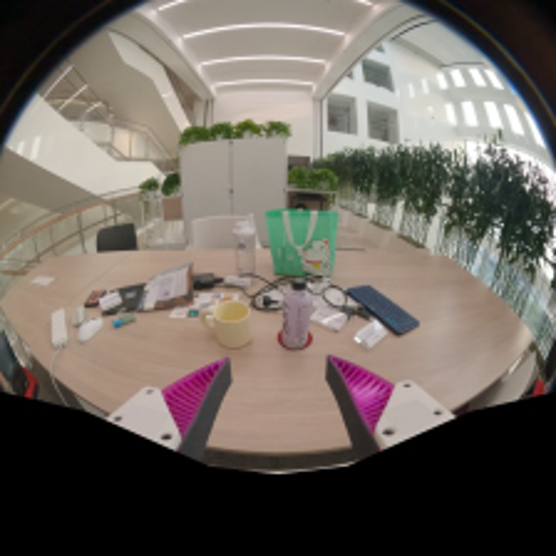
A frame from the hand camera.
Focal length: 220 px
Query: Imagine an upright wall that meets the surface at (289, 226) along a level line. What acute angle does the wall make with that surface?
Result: 2°
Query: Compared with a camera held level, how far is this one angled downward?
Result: 26°
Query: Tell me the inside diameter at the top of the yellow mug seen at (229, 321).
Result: 3 in
